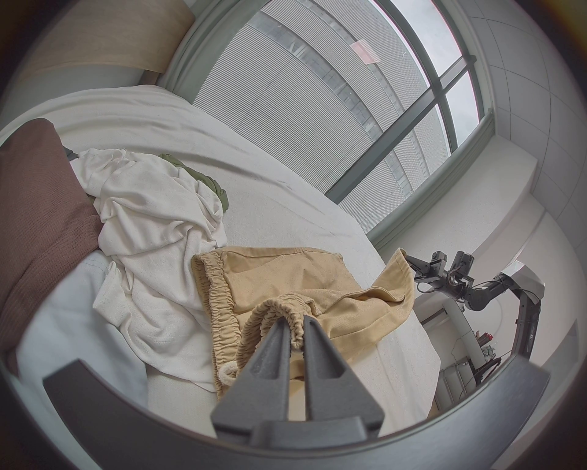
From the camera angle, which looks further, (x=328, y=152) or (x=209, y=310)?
(x=328, y=152)

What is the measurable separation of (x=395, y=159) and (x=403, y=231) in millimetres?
936

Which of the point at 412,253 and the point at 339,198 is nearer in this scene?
the point at 339,198

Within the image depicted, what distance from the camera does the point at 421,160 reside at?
127.5cm

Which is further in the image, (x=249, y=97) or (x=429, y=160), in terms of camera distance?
(x=429, y=160)

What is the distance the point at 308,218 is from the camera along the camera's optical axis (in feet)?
1.893

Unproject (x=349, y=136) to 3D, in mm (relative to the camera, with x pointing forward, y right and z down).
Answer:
(1143, 476, -824)

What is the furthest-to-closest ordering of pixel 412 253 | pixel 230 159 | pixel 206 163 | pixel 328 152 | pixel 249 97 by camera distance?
pixel 412 253
pixel 328 152
pixel 249 97
pixel 230 159
pixel 206 163

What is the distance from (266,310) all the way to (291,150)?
124.9 centimetres

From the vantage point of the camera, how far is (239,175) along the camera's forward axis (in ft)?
1.407

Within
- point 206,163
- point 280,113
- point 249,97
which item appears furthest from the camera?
point 280,113

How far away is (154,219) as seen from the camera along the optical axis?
12.7 centimetres

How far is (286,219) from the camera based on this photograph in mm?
447

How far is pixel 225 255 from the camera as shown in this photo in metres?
0.178

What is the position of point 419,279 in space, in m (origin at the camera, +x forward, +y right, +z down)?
(0.336, 0.332, 0.115)

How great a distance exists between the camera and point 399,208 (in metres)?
1.554

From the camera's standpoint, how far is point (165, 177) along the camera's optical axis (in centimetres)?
16.3

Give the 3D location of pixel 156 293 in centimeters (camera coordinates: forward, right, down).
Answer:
(10.9, -12.2, 5.2)

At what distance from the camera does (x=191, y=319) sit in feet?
0.413

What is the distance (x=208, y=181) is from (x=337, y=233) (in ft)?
1.923

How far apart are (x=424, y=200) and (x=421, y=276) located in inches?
66.59

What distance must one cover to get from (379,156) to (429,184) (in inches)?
31.17

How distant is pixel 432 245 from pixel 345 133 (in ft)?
5.091
